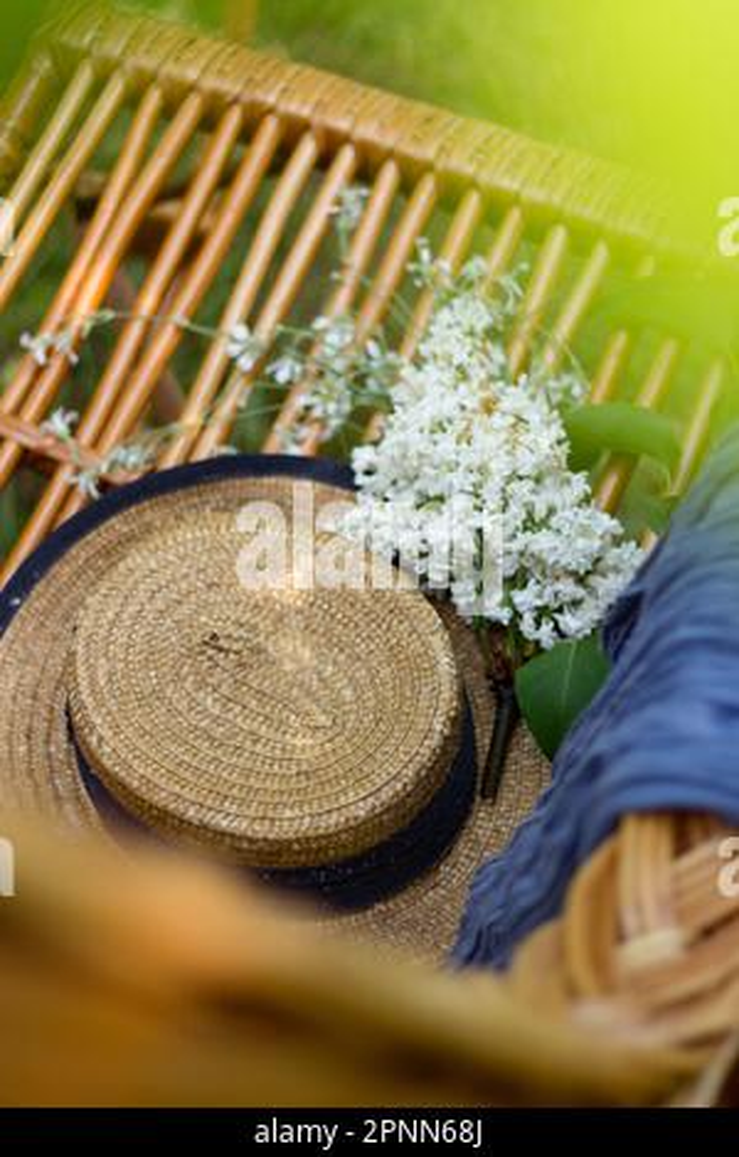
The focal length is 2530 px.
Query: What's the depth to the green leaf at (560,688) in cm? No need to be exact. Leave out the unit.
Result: 111
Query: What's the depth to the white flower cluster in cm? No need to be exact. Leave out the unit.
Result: 113
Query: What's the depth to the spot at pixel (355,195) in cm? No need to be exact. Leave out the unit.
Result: 132
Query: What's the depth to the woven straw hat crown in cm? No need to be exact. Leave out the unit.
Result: 113
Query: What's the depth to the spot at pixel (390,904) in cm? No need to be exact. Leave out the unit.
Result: 111
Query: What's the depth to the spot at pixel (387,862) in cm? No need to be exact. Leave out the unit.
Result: 111
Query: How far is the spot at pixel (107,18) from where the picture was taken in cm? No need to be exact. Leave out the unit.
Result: 135
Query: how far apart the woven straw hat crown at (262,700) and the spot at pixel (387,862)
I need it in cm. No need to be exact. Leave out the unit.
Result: 9
